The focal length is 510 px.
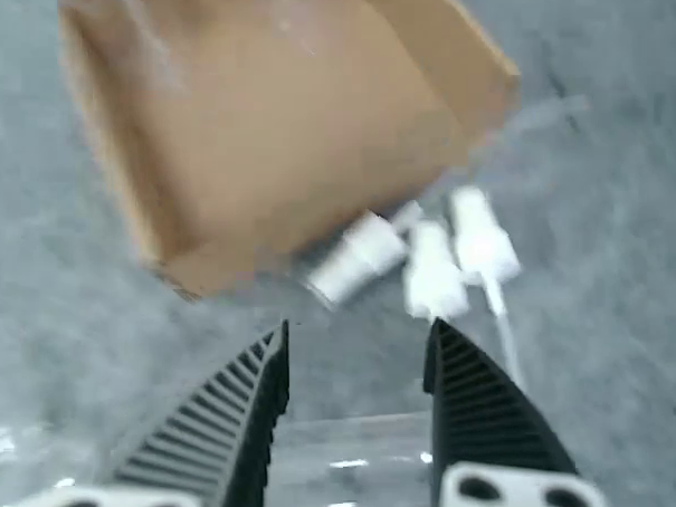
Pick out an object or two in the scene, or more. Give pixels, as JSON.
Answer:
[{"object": "clear bottle", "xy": [354, 469]}]

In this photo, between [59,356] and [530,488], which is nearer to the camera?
[530,488]

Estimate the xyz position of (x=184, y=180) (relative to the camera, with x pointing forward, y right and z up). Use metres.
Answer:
(0.210, -0.063, 0.030)

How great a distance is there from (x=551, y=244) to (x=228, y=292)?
120 millimetres

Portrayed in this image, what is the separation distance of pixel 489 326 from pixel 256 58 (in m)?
0.149

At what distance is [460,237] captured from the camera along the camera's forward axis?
183mm

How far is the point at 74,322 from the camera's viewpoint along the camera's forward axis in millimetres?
197

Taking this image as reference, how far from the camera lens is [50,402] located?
193 mm

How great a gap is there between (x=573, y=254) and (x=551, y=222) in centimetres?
1.3

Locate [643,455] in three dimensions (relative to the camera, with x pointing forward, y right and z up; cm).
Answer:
(17.9, 10.6, -7.0)

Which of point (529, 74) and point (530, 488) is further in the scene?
point (529, 74)

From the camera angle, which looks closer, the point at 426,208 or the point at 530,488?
the point at 530,488

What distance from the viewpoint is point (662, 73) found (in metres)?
0.189

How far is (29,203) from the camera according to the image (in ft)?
0.681

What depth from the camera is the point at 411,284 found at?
183 millimetres

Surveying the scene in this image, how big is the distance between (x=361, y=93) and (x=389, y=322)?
0.100 m

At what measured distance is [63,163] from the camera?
8.22 inches

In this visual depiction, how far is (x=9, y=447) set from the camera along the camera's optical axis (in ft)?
0.633
